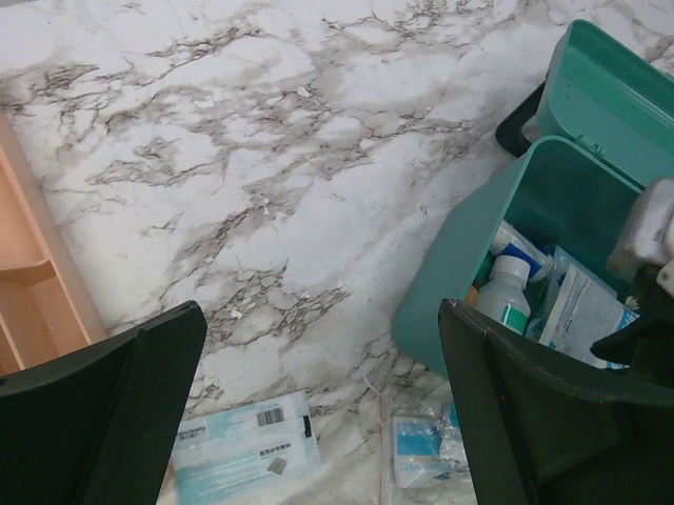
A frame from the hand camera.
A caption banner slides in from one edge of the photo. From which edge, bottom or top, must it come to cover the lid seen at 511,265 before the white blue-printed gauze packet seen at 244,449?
top
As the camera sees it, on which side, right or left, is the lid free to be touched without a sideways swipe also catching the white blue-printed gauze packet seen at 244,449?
right
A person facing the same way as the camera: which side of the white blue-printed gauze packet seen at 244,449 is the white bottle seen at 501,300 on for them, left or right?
right
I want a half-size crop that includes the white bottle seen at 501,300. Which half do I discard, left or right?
left
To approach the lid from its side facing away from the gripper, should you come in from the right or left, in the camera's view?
right
